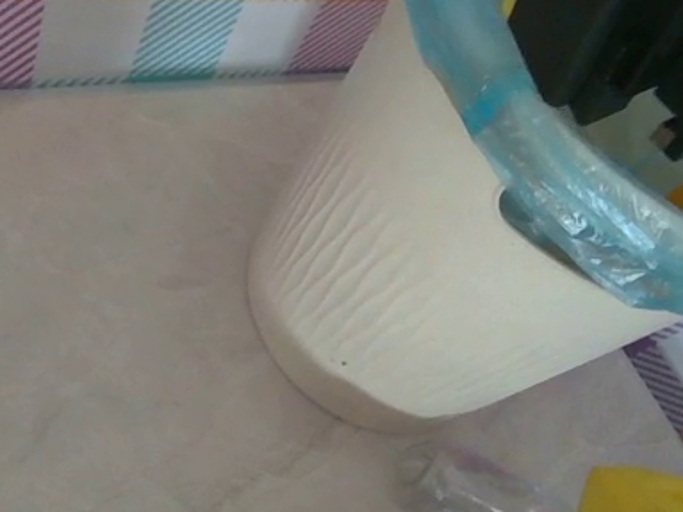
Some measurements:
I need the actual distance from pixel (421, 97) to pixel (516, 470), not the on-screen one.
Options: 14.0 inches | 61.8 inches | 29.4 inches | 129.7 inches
14.0 inches
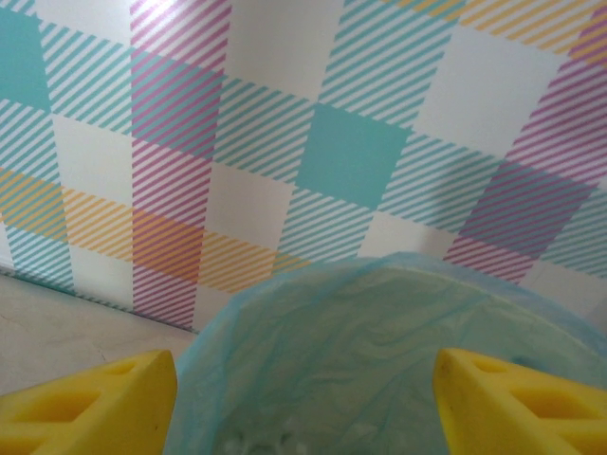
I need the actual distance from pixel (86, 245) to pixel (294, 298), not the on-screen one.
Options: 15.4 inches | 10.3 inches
15.4 inches
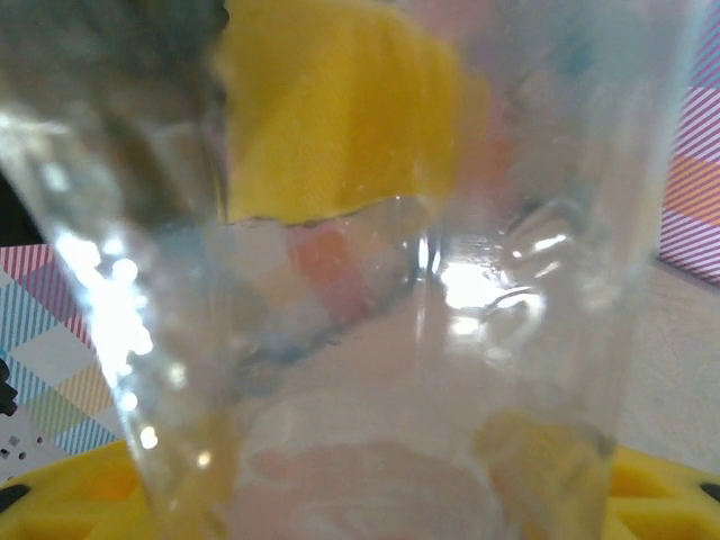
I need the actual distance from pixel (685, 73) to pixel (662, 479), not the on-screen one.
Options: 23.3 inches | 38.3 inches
23.3 inches
